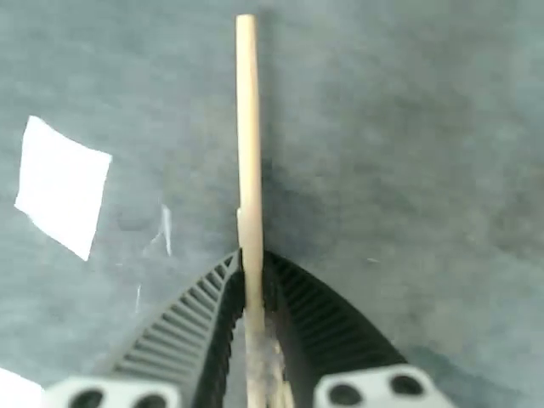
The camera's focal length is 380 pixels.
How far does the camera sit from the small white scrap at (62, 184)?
11.0 centimetres
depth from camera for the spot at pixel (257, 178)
11.1 centimetres
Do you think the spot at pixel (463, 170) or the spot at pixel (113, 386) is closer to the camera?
The spot at pixel (113, 386)
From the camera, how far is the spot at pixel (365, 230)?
12.3 centimetres
